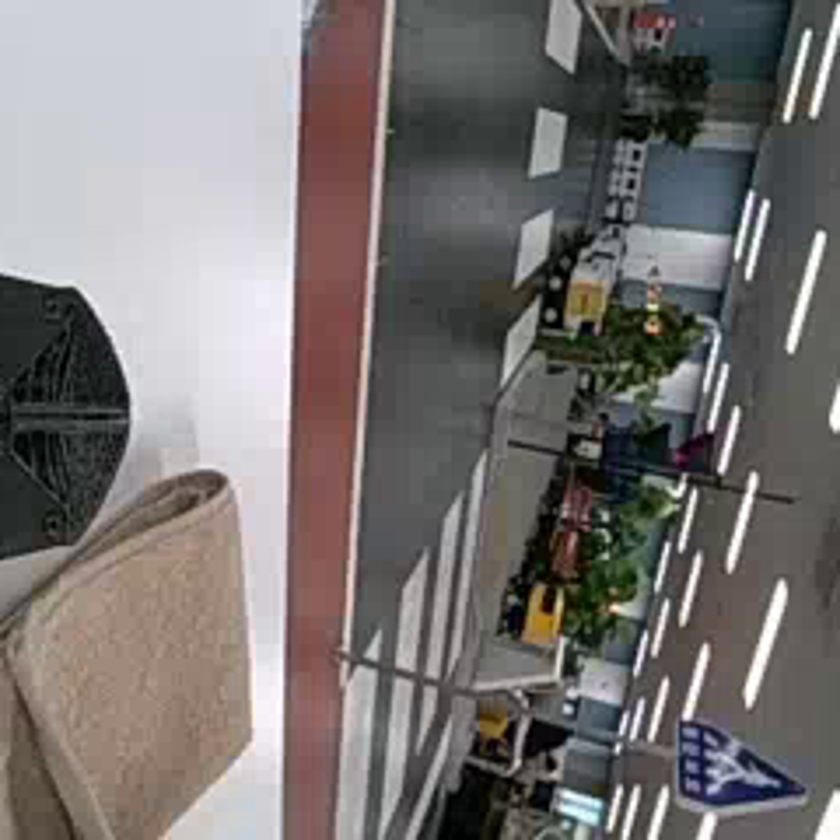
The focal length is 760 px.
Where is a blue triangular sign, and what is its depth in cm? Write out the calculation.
Location: (733, 782)
Endpoints: (677, 768), (778, 768)
Size in pixels = 778 − 677 = 101 px
Real size ≈ 42.3 cm
Depth = focal length × real size / size in pixels = 760 × 42.3 / 101 = 318.3 cm
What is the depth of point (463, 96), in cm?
398.6
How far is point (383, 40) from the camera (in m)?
2.793
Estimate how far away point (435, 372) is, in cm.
453.5
